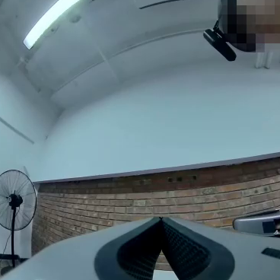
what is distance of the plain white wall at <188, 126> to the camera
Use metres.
0.95 meters.
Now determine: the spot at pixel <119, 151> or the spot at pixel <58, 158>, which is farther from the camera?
The spot at pixel <58, 158>.
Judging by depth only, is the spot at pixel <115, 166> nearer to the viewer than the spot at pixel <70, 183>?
Yep.
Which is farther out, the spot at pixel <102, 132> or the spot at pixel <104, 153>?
The spot at pixel <102, 132>.
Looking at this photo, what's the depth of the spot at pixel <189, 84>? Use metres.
1.32 meters.
